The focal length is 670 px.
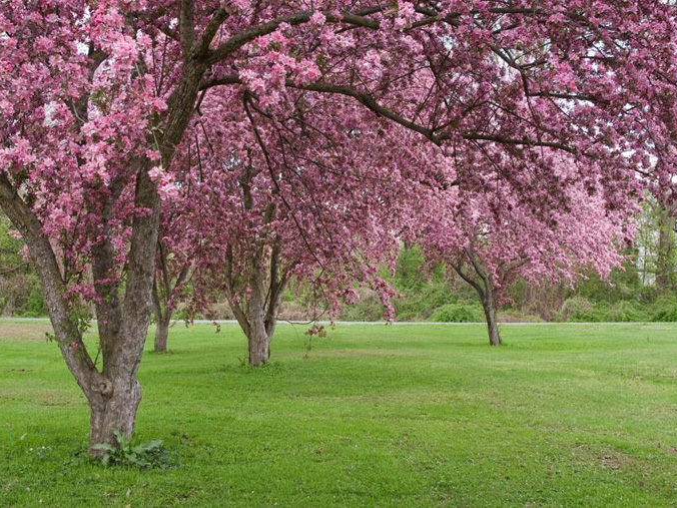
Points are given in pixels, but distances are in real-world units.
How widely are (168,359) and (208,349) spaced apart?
3049mm

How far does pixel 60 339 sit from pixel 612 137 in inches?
228

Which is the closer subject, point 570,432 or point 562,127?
point 562,127

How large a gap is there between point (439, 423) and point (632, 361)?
10.0m

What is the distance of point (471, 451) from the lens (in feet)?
28.4

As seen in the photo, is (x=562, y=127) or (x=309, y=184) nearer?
(x=562, y=127)

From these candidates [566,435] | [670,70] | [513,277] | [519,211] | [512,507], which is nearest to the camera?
[670,70]

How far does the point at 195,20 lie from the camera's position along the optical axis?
7524 mm

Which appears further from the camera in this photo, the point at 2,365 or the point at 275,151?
the point at 2,365

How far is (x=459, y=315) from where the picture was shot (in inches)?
1455

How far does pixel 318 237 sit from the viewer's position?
1024 cm

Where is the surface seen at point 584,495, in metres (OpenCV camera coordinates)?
(2.57, 2.52, 7.04)

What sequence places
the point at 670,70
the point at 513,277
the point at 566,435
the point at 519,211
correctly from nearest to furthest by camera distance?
the point at 670,70
the point at 566,435
the point at 519,211
the point at 513,277

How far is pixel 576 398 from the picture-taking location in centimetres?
1277

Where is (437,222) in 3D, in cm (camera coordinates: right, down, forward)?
(216, -68, 1476)

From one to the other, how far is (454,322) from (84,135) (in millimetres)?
32542

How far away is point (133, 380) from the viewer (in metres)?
7.47

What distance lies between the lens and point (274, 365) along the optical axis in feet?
55.0

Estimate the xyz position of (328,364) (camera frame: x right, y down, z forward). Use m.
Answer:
(-0.25, 2.90, 17.65)

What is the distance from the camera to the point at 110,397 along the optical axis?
733 cm

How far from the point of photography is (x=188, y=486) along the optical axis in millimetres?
7067

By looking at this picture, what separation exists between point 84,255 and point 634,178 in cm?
584

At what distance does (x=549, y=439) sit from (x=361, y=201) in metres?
4.55
